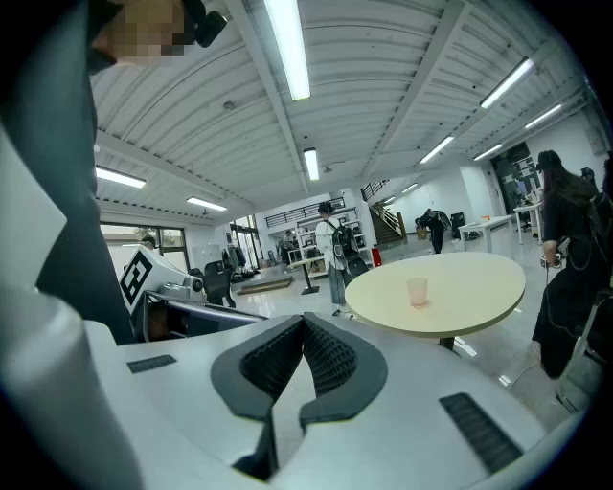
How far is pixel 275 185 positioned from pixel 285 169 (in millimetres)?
718

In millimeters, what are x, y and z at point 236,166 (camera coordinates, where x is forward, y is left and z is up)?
(2420, 1280, 1400)

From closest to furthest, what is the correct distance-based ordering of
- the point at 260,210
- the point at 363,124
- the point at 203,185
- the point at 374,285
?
the point at 374,285
the point at 363,124
the point at 203,185
the point at 260,210

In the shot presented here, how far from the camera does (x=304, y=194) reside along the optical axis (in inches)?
173.98

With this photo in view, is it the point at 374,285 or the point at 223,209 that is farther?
the point at 223,209

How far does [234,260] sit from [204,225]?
165.0cm

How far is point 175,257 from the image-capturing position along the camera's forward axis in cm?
340.1

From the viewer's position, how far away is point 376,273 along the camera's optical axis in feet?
3.349

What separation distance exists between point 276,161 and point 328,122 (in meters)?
1.228

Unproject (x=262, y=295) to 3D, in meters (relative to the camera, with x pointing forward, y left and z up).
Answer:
(3.603, 1.079, -1.459)

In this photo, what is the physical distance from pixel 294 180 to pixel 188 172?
8.098 feet

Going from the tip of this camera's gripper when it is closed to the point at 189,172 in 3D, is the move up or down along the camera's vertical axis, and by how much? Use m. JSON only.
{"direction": "up", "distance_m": 1.263}

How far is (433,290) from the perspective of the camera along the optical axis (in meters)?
0.512

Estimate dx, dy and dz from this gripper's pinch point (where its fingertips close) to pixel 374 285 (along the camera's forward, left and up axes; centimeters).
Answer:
(70.0, -43.9, -22.5)

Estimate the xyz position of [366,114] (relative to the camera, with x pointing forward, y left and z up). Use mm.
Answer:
(1775, -1000, 2014)

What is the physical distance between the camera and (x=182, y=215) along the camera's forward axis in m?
3.510

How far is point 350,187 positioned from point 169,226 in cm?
548.8

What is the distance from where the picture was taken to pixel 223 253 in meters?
4.834

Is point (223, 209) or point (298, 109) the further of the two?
point (223, 209)

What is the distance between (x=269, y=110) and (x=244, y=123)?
0.382 meters

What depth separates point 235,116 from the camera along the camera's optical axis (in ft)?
4.485

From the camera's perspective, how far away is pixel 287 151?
2.427 m

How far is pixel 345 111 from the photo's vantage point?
169.1cm

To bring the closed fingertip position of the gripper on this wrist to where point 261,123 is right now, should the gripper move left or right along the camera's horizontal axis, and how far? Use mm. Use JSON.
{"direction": "left", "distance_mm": 582}

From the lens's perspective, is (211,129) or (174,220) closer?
(211,129)

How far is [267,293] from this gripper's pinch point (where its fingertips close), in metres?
3.948

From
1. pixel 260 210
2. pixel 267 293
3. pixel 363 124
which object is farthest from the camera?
pixel 260 210
